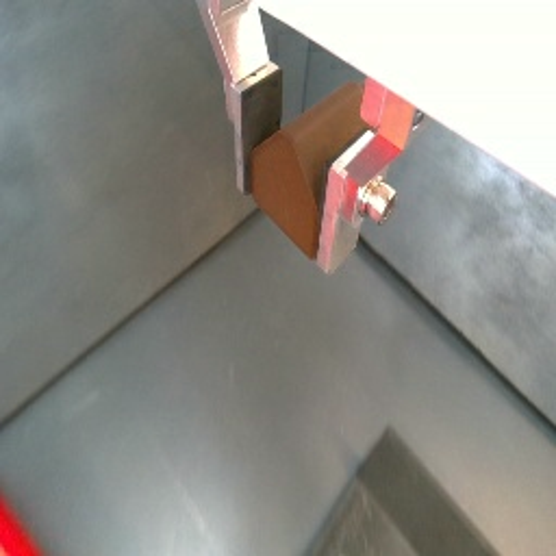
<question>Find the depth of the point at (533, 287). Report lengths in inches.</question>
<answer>Approximately 11.5 in</answer>
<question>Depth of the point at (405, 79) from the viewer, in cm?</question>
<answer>Approximately 7.3 cm</answer>
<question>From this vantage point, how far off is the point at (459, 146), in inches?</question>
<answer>Approximately 12.6 in</answer>
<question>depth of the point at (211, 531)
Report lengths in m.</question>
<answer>Approximately 0.244 m</answer>
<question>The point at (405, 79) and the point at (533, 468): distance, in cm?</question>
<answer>Approximately 31.6 cm</answer>
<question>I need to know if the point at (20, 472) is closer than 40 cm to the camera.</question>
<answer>Yes</answer>
